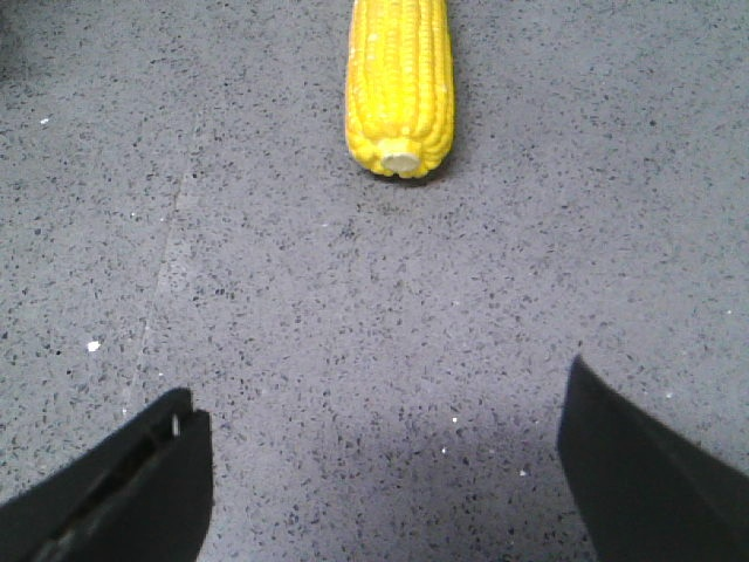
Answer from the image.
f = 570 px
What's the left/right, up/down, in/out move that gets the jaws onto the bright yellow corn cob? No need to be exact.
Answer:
right: 0.01 metres, then up: 0.06 metres, then forward: 0.18 metres
